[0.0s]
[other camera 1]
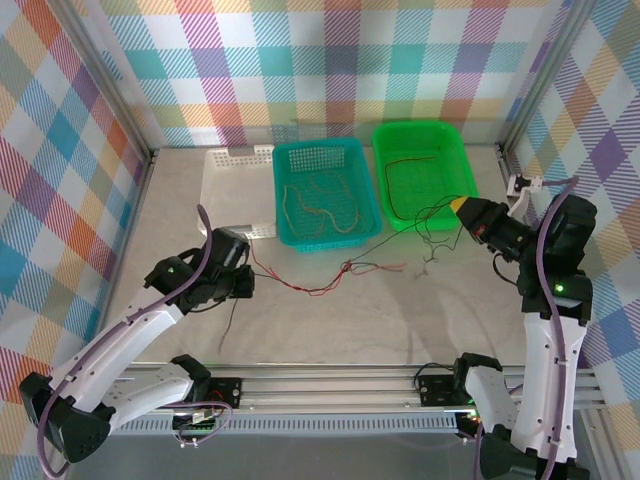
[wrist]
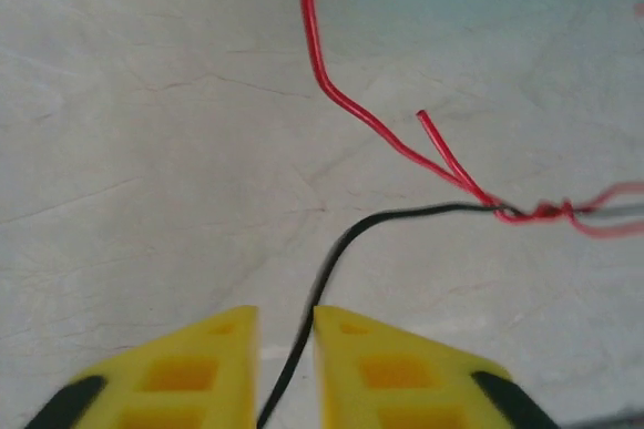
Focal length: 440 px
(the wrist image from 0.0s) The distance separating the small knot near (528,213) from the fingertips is 24.0 centimeters.
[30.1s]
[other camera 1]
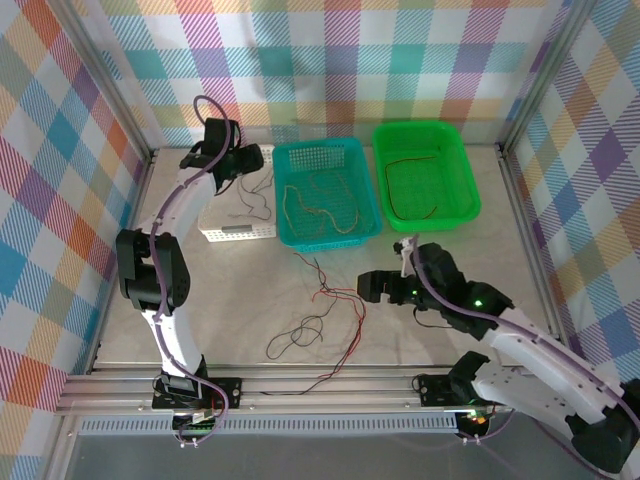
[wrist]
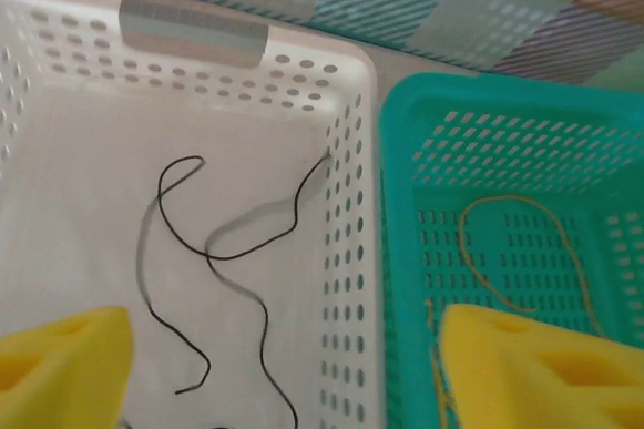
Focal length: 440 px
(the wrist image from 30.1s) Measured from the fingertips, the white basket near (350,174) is 16.8 centimeters away.
